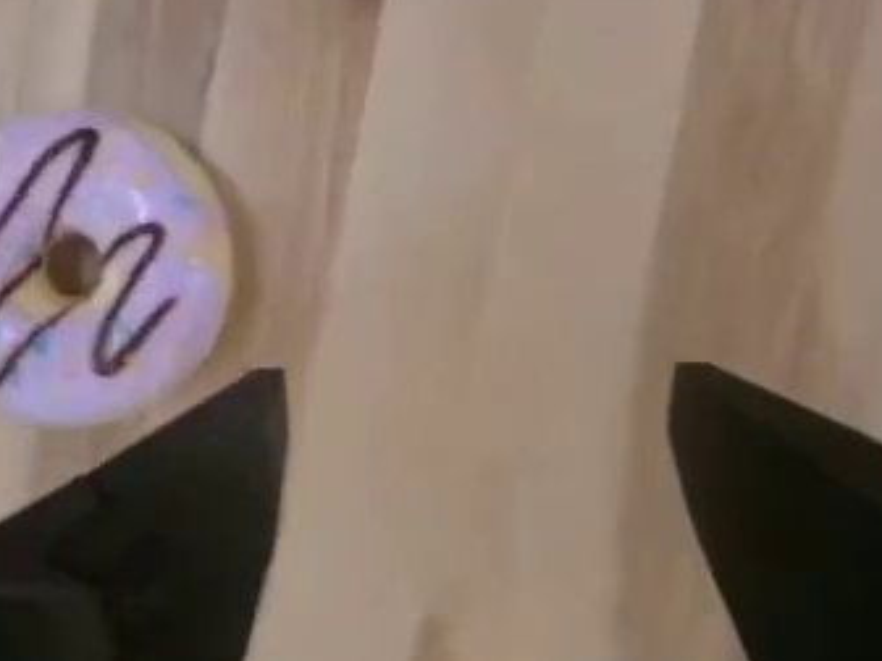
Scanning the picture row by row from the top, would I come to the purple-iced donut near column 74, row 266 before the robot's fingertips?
Yes
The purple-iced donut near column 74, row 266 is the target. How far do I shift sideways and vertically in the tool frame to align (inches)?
Left 3.9 in, down 0.9 in
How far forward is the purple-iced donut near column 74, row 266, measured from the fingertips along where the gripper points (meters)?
About 0.111 m
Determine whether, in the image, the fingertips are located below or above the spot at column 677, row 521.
Above
